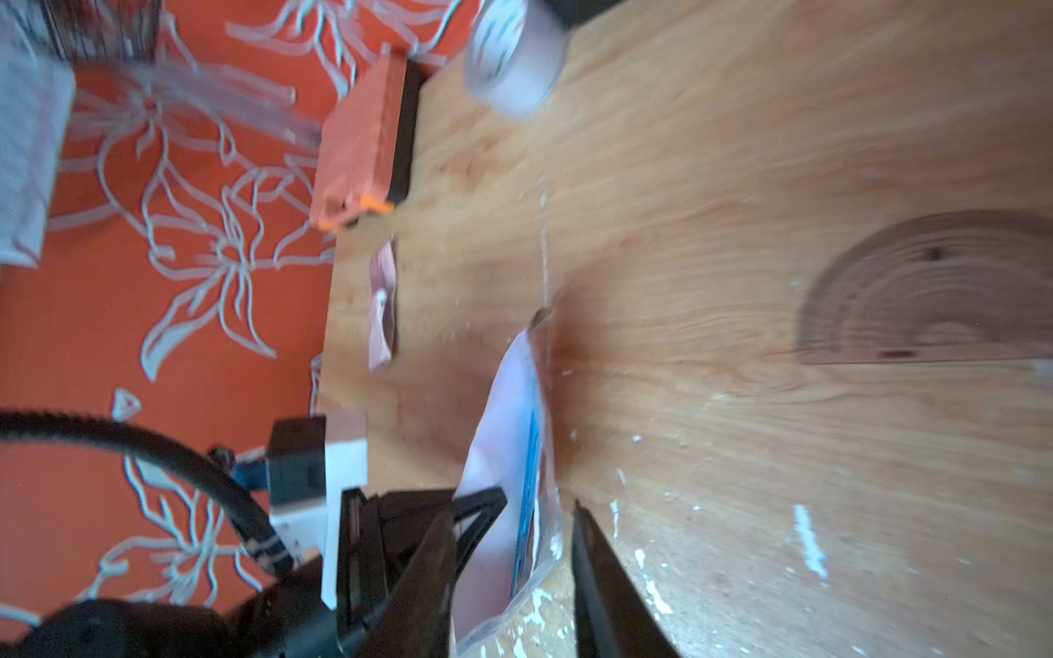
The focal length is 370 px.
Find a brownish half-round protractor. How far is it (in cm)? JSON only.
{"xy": [941, 289], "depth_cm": 15.2}
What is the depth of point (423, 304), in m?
0.453
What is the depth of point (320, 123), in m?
0.698
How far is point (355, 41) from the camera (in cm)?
51.1
